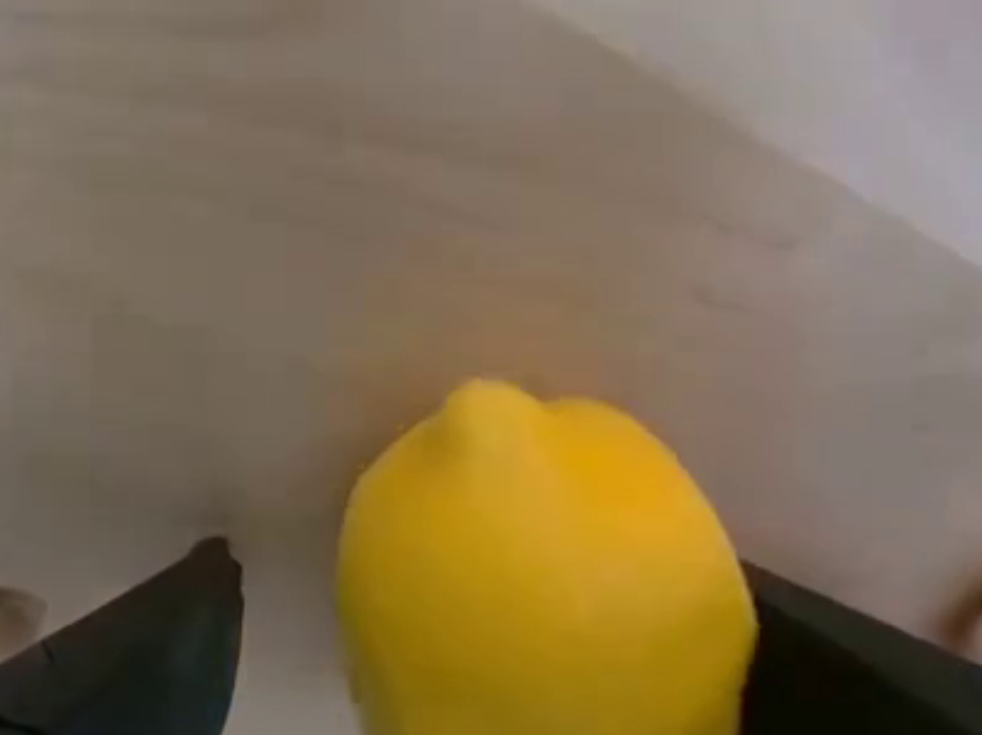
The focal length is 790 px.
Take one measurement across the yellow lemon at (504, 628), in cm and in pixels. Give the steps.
Physical span ≈ 4.6 cm
Endpoints: (340, 628), (756, 628)
Apparent span = 756 − 340 = 416 px
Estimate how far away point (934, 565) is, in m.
0.13
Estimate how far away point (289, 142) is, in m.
0.08
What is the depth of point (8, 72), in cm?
7.2
